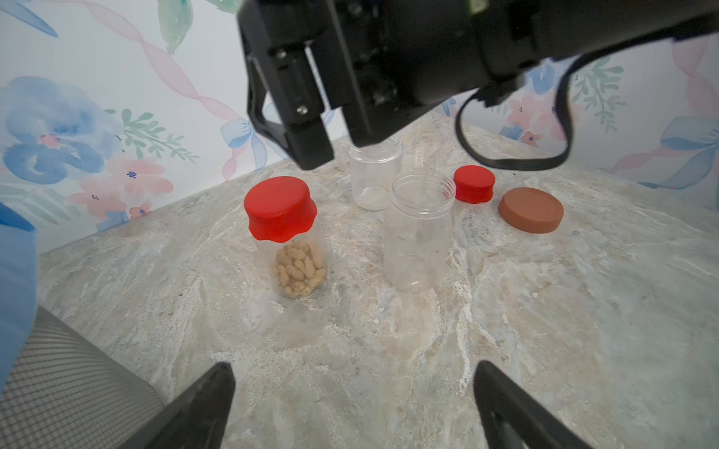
In the direction the fingers point, how far is the brown lid @ <530, 209> ahead of the jaws, in meters?
Approx. 0.280 m
The gripper needs to line up with the red lid @ <281, 208>; what side-to-side move does that take, in meters?
0.068 m to the left
Is it a move to the right to line the TCP up with the brown lid @ <530, 209>? True or false?
True
how far in front of the tool tip is the red lid @ <281, 208>, along the approach
(in meters)
Approx. 0.154 m
